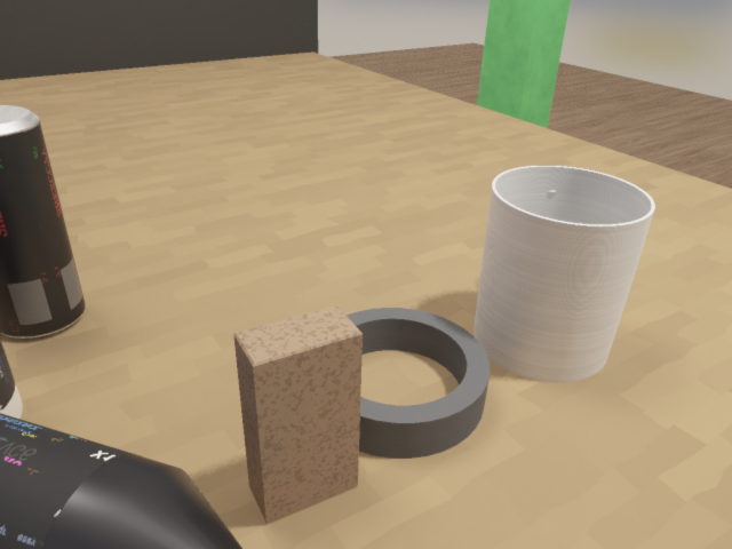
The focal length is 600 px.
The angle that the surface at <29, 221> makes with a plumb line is 0 deg.
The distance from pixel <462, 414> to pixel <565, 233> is 10.5 centimeters.
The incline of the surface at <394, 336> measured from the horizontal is 90 deg.
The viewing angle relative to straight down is 60 deg.
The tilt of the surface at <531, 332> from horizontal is 89 deg.
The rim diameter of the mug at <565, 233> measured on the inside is 8.5 centimeters.
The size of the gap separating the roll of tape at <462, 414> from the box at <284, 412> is 0.7 centimeters.
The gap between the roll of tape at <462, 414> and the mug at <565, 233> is 1.7 centimeters.
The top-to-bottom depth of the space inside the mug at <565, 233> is 9.7 centimeters.
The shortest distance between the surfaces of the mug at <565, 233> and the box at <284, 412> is 11.9 centimeters.
